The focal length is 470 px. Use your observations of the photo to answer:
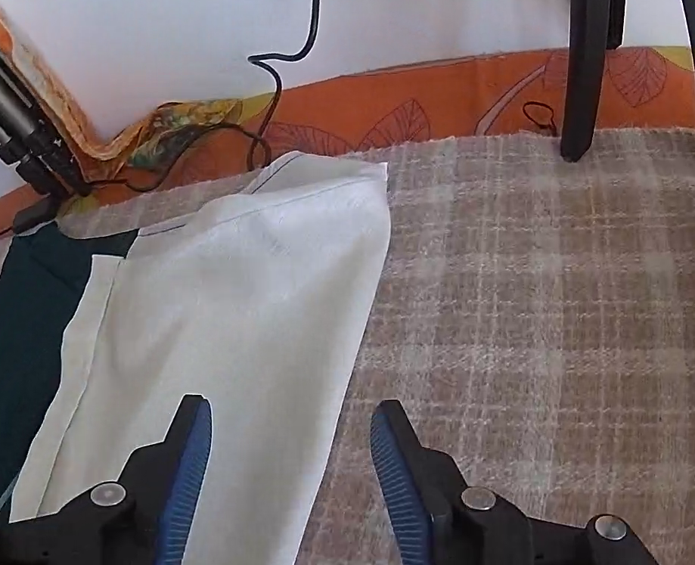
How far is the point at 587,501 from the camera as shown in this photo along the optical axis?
4.64 inches

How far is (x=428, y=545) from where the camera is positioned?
0.066 m

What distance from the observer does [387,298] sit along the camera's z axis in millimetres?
182

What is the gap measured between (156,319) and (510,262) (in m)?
0.157

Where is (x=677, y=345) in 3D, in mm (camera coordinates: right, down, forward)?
(114, 21, 130)

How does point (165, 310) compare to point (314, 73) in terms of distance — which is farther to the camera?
point (314, 73)

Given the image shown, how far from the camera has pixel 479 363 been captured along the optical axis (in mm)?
155

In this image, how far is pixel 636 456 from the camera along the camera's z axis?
119 mm

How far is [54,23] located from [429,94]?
0.265 m

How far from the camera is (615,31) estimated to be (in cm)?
20.3

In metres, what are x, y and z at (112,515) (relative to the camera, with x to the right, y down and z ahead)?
(-0.036, 0.037, 0.061)

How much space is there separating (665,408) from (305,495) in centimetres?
12.2

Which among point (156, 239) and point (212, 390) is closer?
point (212, 390)

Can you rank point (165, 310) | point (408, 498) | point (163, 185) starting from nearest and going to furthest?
point (408, 498) < point (165, 310) < point (163, 185)

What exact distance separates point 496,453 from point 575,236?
8.6 centimetres

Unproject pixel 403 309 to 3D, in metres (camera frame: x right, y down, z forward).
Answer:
(0.021, 0.010, 0.176)

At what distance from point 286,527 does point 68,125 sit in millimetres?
314

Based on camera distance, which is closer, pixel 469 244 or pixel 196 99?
pixel 469 244

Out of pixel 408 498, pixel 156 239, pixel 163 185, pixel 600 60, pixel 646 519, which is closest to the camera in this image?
pixel 408 498

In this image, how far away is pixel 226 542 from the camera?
136 millimetres

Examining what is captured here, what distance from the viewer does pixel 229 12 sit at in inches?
9.76

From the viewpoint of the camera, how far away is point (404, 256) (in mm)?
189

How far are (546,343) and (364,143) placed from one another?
0.473ft
